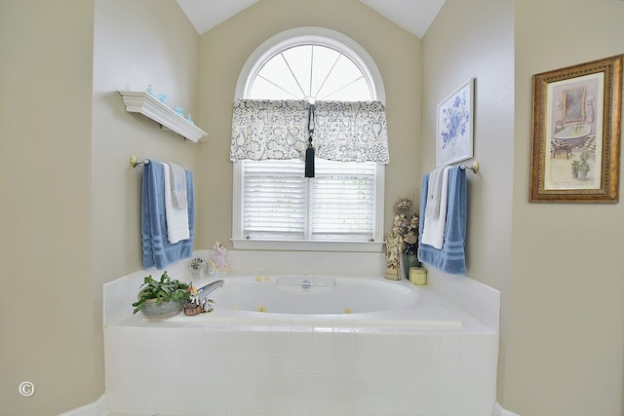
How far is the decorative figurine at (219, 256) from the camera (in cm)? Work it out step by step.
Endpoints: (218, 241), (220, 274)
Real size ~ 29.5 cm
Size in pixels = sqrt((220 - 218)**2 + (274 - 241)**2) = 33 px
Focal length ~ 270 px
Depth = focal length * real size / size in pixels = 270 * 29.5 / 33 = 241.4 cm
